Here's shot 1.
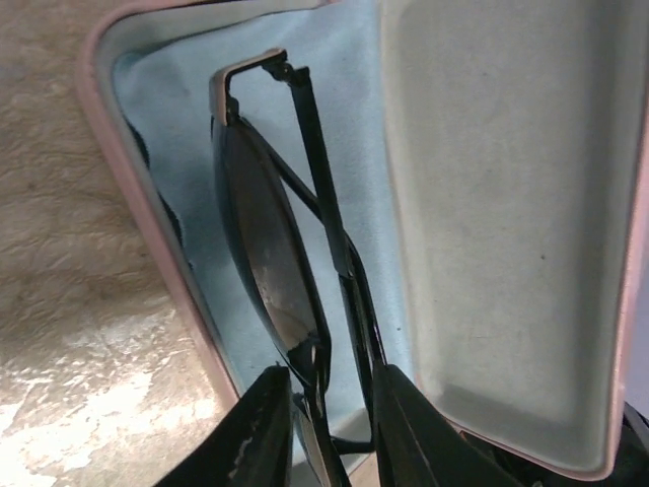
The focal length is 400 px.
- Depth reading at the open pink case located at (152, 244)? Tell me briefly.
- About 0.103 m.
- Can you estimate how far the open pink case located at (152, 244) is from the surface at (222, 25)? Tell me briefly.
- Close to 0.058 m.
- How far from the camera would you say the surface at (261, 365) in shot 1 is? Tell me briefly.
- Estimated at 0.132 m.
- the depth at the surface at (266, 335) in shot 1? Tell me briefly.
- Depth: 0.131 m.
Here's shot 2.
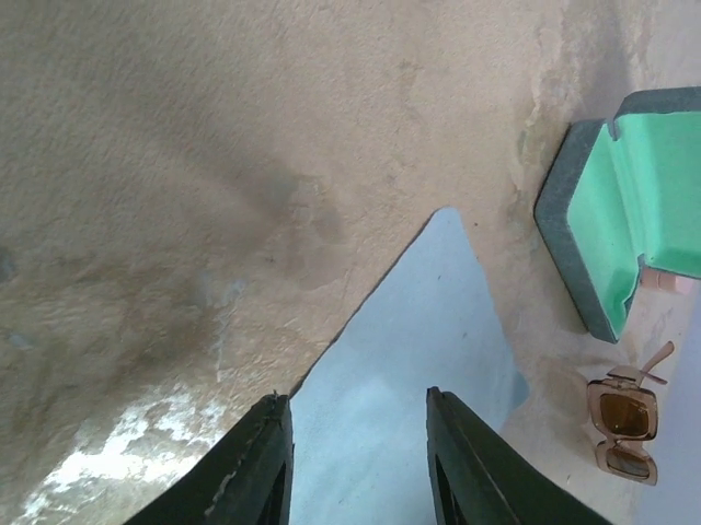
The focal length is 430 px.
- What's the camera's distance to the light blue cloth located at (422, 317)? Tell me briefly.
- Approximately 0.166 m.
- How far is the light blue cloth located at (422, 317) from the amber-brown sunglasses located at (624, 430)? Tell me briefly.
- Looks like 0.285 m.
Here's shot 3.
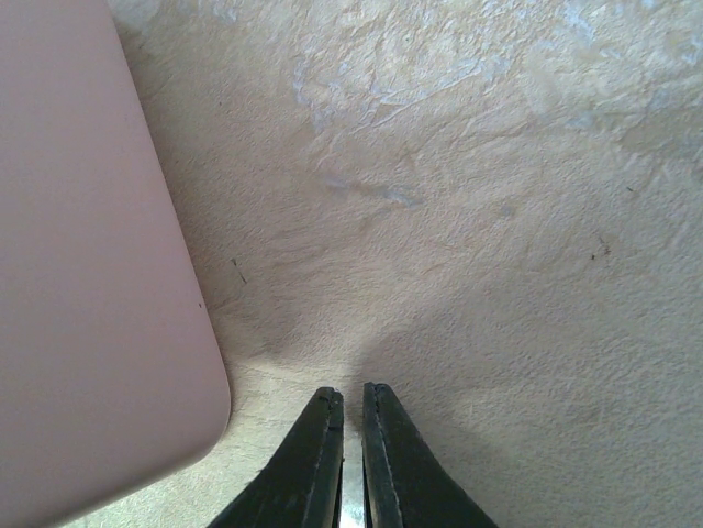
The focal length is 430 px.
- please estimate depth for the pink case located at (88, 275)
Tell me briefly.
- Looks like 0.080 m.
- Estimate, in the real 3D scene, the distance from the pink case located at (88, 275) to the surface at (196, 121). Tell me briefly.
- Straight line: 0.066 m.
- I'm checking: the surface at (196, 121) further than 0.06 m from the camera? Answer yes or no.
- Yes.
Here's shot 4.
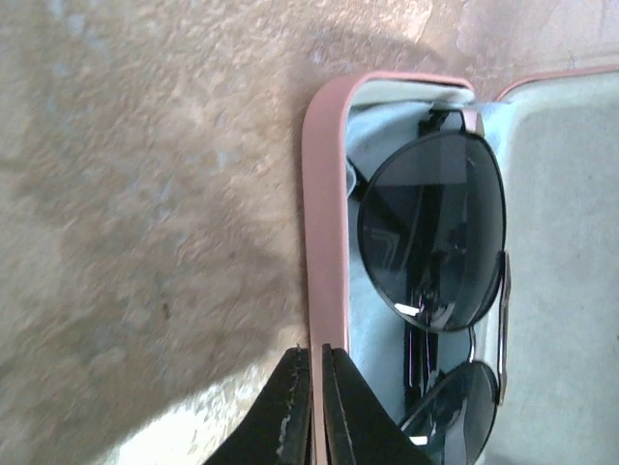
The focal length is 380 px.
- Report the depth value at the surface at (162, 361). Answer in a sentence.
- The surface at (162, 361) sits about 0.082 m away.
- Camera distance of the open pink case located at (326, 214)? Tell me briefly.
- Somewhere near 0.092 m.
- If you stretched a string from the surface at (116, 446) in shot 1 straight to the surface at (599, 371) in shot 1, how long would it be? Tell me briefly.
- Approximately 0.140 m.
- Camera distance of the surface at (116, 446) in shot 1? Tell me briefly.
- 0.109 m or so.
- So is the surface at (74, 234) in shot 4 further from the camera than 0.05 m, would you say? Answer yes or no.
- Yes.
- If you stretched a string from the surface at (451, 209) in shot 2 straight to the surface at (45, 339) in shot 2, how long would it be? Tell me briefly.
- Around 0.135 m.
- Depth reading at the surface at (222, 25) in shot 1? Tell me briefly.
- Roughly 0.098 m from the viewpoint.
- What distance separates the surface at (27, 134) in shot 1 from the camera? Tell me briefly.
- Close to 0.082 m.
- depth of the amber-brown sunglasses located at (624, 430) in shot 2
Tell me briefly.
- Around 0.342 m.
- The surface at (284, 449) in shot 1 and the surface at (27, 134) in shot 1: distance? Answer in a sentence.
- They're about 0.087 m apart.
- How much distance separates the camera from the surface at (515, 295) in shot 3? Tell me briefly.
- 0.085 m.
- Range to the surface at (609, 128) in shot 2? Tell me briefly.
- Roughly 0.224 m.
